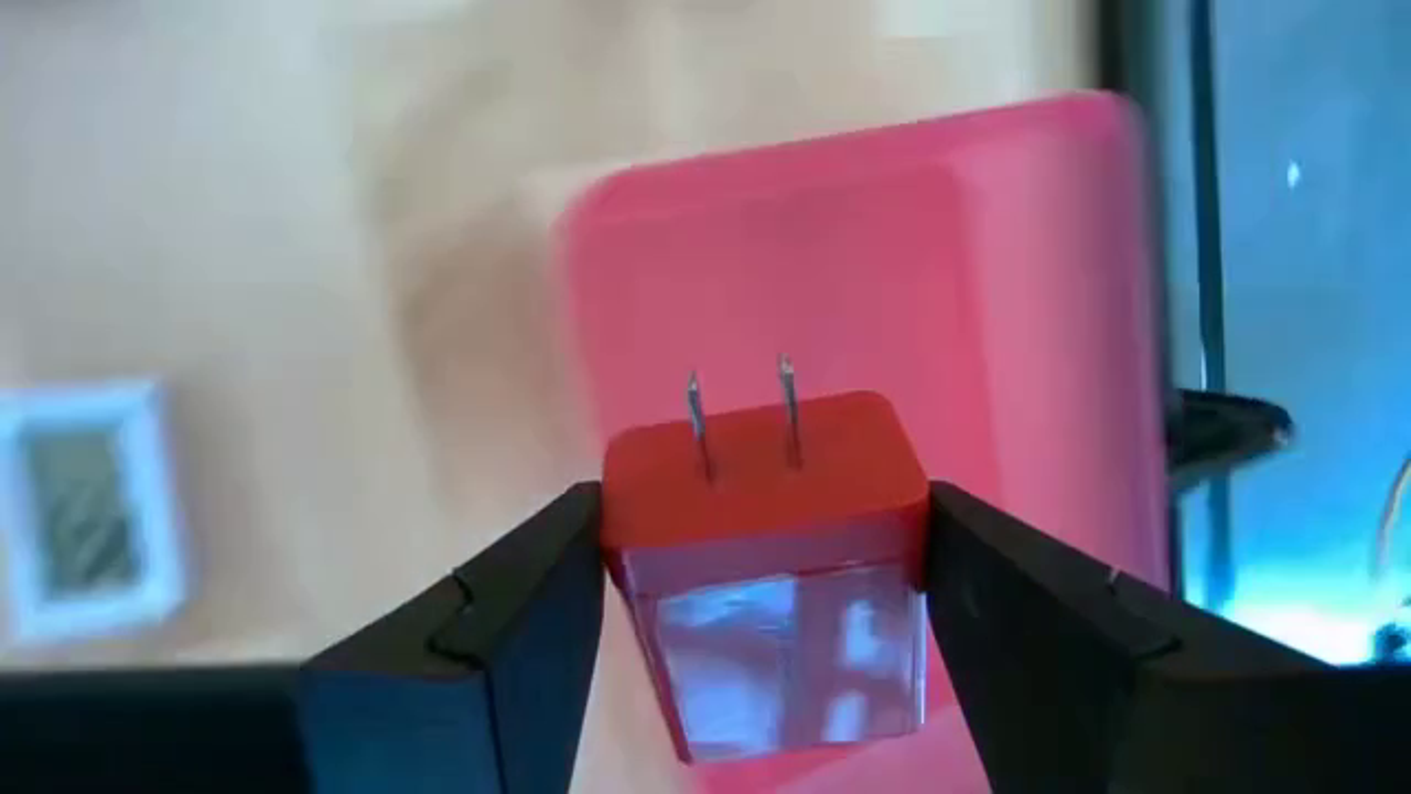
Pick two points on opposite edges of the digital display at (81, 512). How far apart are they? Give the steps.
Physical size ≈ 4.4 cm
Edges: (69, 428), (94, 591)
Apparent size = √((94 − 69)² + (591 − 428)²) = 165 px
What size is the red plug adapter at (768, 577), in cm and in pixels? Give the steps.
Physical size ≈ 5.4 cm
Edges: (757, 409), (781, 747)
Apparent size = √((781 − 757)² + (747 − 409)²) = 339 px
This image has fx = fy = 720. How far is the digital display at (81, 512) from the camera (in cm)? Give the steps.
Distance from the camera = focal length × physical size / apparent size = 720 × 4.4 / 165 = 19.2 cm
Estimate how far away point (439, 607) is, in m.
0.067
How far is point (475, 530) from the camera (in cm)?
23.5
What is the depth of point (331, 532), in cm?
22.0
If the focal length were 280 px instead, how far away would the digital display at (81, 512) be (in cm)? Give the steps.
Distance from the camera = focal length × physical size / apparent size = 280 × 4.4 / 165 = 7.5 cm
